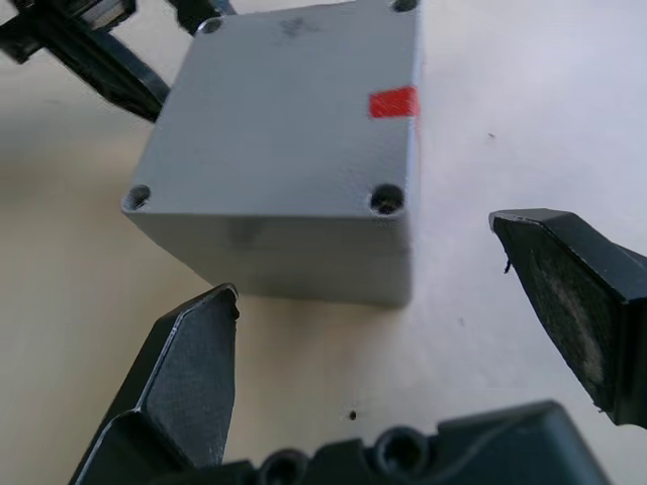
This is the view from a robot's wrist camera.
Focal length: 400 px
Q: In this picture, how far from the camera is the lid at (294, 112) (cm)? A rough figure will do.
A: The range from the camera to the lid at (294, 112) is 10 cm.
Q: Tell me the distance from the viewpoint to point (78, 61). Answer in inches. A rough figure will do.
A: Point (78, 61) sits 6 in from the camera.
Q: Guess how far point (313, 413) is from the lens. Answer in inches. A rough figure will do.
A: The z-distance from the camera to point (313, 413) is 5 in.
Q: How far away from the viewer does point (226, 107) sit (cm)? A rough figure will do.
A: Point (226, 107) appears at a camera distance of 11 cm.
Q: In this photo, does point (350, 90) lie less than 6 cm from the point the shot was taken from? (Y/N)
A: N.
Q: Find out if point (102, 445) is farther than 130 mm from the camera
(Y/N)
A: N.
